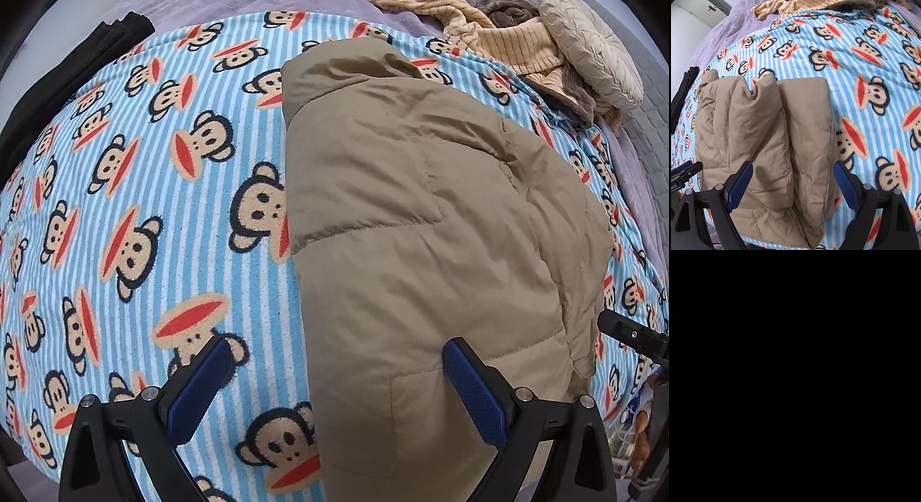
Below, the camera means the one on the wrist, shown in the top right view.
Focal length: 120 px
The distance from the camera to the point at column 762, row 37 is 0.328 m.
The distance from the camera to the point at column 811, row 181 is 0.124 m.
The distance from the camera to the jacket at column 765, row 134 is 0.130 m.
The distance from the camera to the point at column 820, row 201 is 0.117 m.
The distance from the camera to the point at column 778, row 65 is 0.272 m.
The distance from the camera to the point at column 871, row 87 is 0.175 m.
